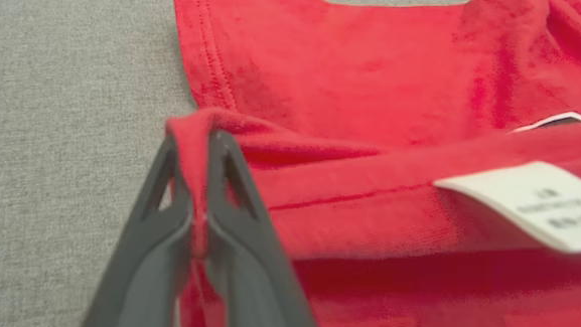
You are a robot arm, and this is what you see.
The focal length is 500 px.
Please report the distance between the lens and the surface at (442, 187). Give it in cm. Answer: 11.9 cm
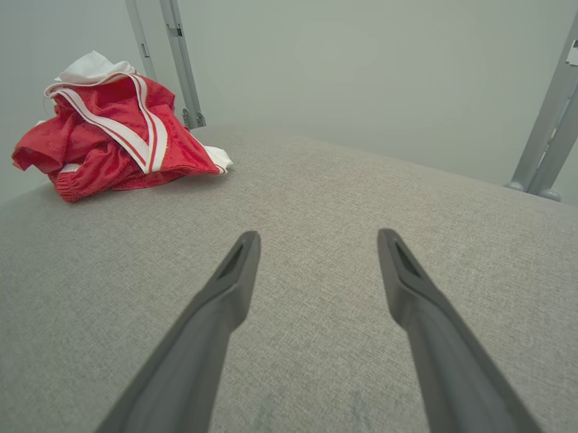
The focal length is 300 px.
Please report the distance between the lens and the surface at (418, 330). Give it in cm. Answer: 7.3 cm
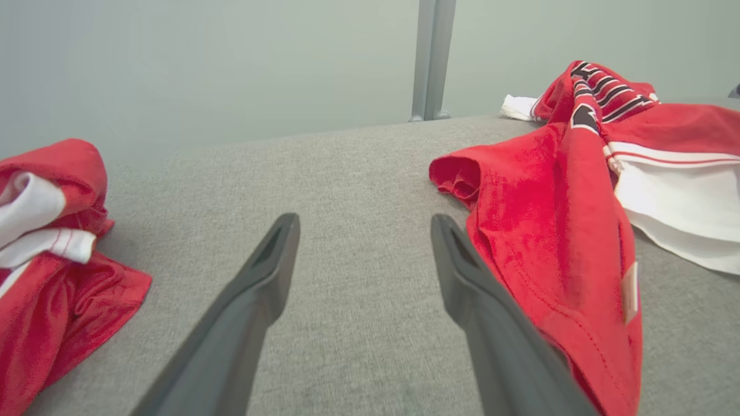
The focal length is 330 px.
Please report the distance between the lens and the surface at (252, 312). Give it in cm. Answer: 7.1 cm
